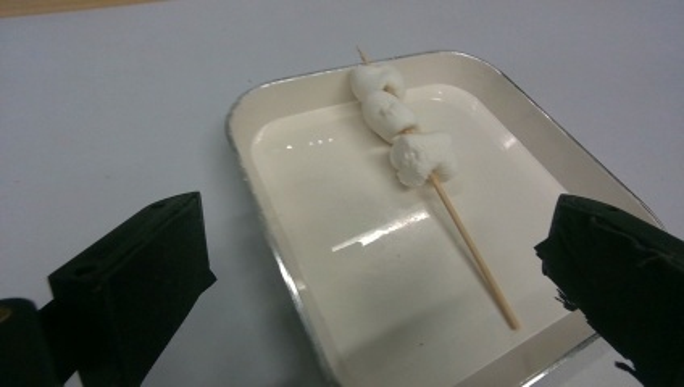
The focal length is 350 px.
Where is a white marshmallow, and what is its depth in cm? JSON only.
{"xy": [421, 153], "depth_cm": 15.3}
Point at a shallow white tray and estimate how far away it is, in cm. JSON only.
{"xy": [407, 326], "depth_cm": 12.5}
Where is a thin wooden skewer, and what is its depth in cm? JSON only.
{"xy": [499, 299], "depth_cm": 13.4}
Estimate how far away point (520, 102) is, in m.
0.18
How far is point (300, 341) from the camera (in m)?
0.12
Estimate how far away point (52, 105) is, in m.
0.17
